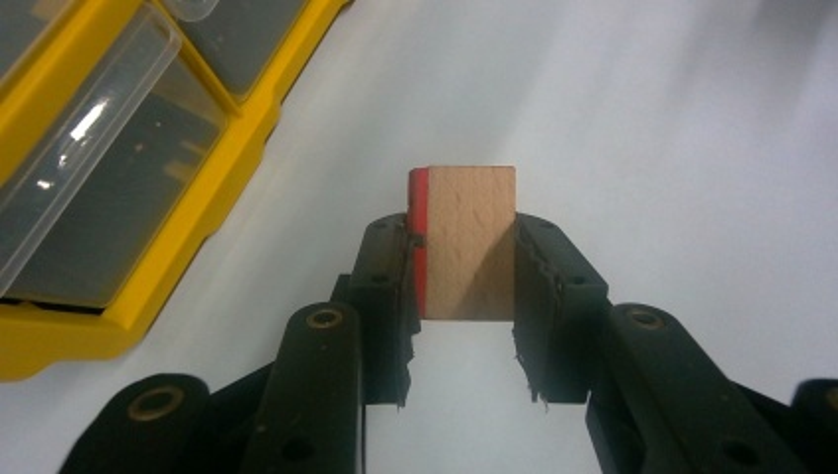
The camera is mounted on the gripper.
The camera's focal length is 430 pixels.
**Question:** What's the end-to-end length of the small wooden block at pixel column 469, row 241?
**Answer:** 31 mm

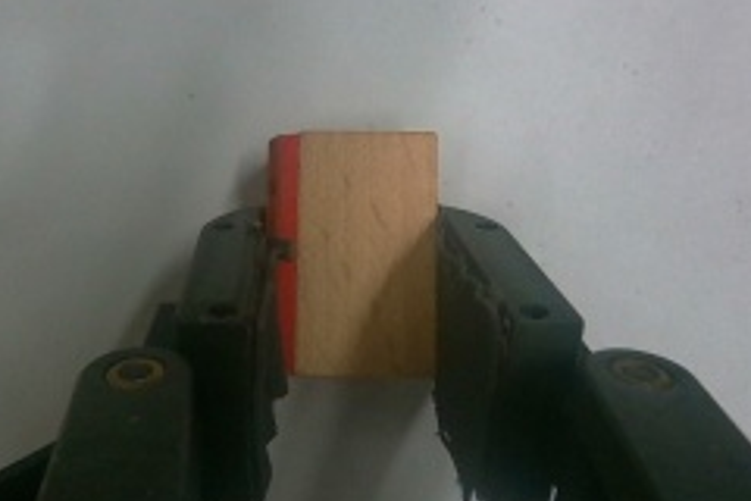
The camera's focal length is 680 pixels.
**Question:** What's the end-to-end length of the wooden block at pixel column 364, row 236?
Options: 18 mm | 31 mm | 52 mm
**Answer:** 31 mm

